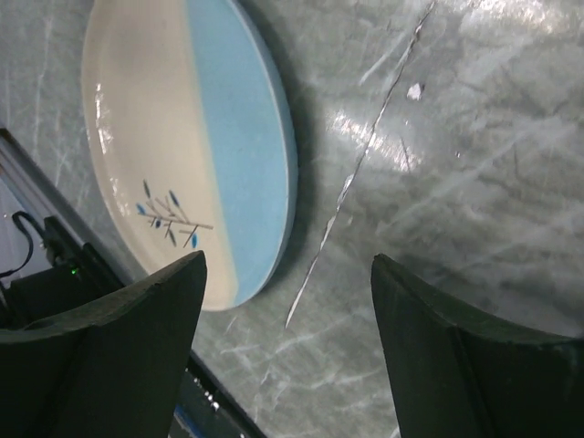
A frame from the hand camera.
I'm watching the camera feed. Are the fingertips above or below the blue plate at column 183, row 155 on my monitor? below
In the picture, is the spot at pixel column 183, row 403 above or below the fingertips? below
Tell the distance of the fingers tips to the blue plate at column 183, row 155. around 10.9 cm
